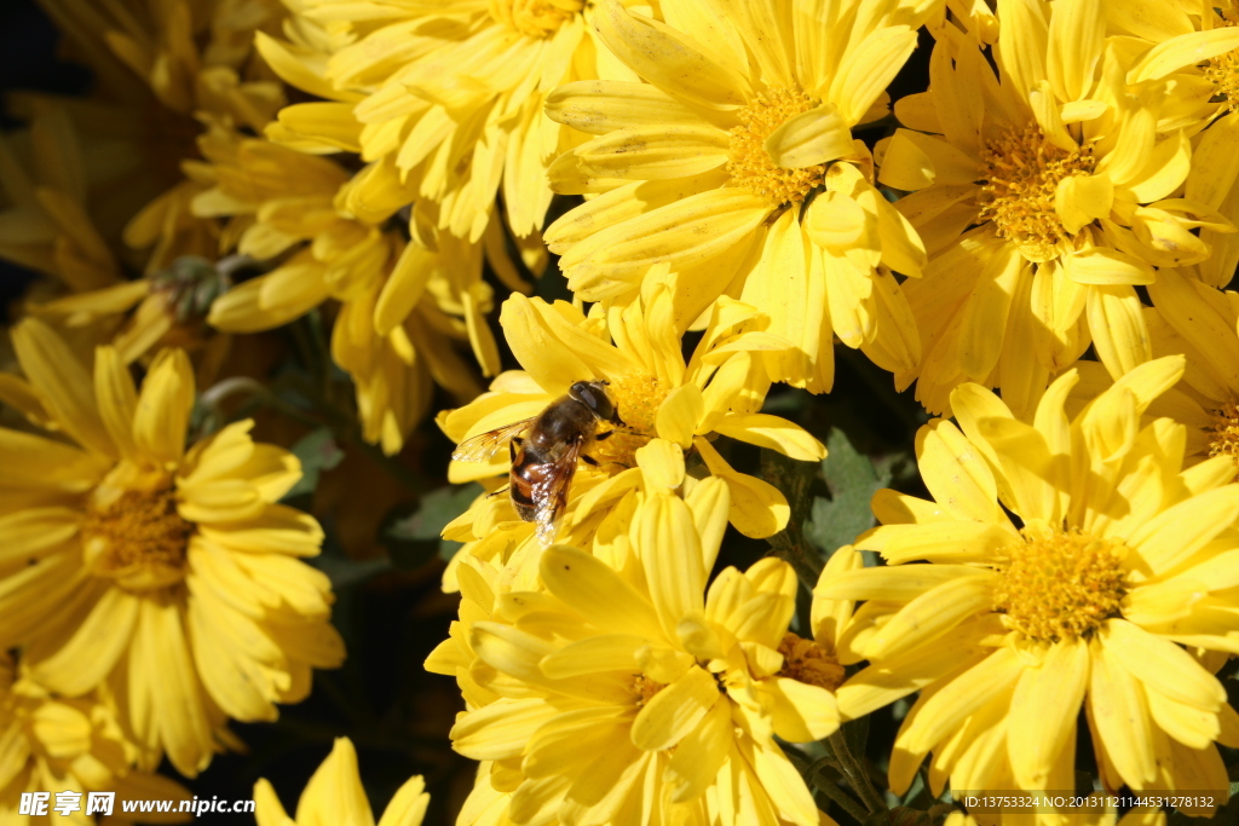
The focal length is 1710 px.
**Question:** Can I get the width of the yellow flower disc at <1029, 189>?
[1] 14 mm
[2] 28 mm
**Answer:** [1]

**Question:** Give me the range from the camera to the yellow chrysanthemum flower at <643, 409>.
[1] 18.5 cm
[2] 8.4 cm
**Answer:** [1]

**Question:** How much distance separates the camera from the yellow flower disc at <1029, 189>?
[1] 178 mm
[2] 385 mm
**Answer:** [1]

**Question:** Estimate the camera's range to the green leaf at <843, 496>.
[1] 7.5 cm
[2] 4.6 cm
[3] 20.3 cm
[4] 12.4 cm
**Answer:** [3]

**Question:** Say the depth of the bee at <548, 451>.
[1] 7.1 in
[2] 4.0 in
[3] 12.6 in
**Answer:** [1]

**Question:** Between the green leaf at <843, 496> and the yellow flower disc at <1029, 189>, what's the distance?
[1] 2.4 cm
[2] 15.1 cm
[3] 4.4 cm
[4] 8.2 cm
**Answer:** [3]

